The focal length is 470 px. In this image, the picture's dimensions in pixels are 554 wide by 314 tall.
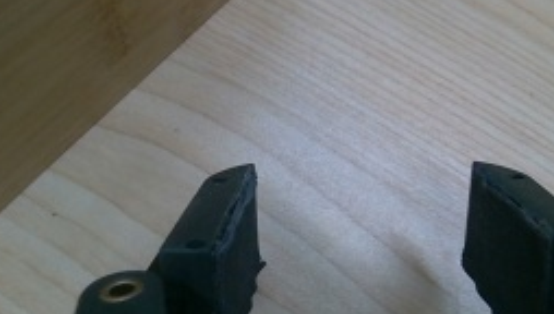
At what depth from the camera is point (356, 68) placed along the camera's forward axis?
0.14 m

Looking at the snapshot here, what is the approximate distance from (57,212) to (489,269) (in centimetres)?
9.9

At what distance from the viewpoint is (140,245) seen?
116mm

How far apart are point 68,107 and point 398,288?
0.298ft

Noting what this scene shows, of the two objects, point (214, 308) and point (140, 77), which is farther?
point (140, 77)

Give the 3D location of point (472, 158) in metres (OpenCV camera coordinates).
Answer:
(0.055, 0.000, 0.129)

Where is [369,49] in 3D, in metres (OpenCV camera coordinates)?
(0.029, -0.033, 0.145)

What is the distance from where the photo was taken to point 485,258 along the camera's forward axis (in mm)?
84

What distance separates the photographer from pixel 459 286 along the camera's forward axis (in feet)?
0.37

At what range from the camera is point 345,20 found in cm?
14.9

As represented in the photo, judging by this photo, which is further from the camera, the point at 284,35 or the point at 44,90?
the point at 284,35

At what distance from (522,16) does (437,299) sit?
0.10m

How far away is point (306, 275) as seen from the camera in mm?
114

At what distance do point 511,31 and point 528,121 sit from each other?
34mm

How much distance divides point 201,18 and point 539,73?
0.11m

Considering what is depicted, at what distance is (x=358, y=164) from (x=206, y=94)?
4.7 centimetres

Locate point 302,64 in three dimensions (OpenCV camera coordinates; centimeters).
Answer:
(0.8, -2.7, 14.1)

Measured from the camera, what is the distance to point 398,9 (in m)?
0.15

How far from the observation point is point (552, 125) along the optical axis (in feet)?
0.44

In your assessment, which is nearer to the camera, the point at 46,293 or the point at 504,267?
the point at 504,267

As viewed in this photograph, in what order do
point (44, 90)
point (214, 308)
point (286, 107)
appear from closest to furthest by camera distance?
point (214, 308) < point (44, 90) < point (286, 107)

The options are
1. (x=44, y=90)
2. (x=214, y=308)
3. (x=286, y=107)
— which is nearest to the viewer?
(x=214, y=308)

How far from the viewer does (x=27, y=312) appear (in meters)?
0.11
